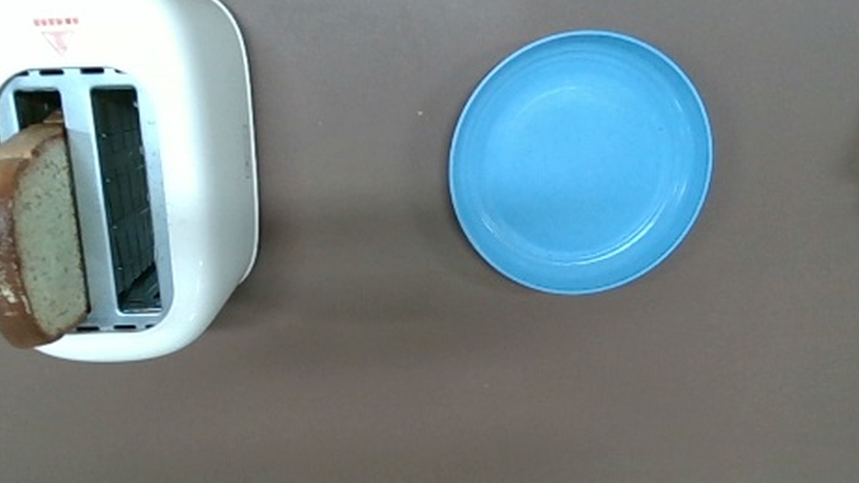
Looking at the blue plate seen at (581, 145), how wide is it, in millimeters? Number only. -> 196
